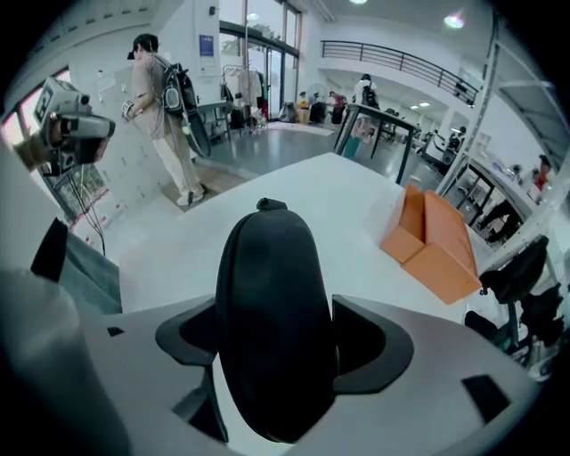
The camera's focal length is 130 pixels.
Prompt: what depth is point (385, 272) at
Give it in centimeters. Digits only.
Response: 19.8

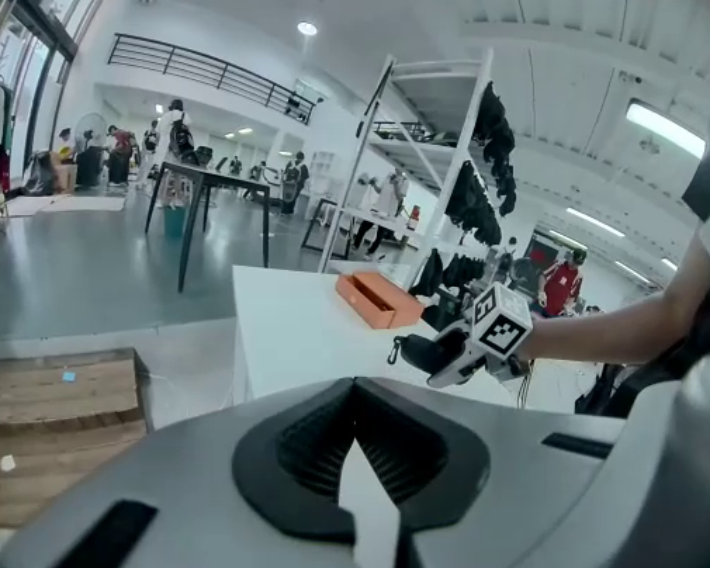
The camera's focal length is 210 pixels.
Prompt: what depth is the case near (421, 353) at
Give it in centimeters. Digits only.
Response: 34.7

